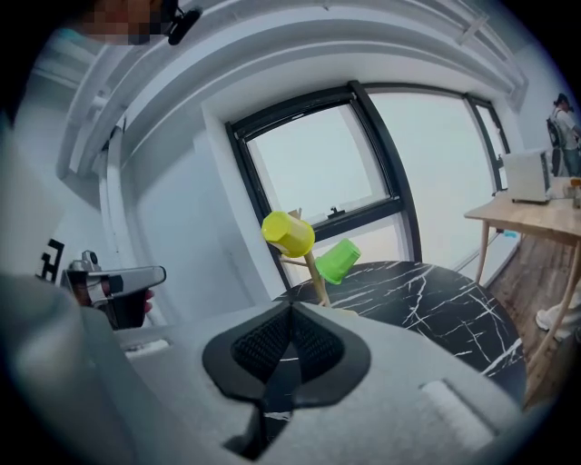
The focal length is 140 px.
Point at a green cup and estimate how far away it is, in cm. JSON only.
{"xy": [338, 261], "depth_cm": 25.1}
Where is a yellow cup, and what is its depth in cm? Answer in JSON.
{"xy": [289, 233], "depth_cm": 18.6}
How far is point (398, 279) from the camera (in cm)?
40.0
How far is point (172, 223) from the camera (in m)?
0.598
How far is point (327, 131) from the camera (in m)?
0.784
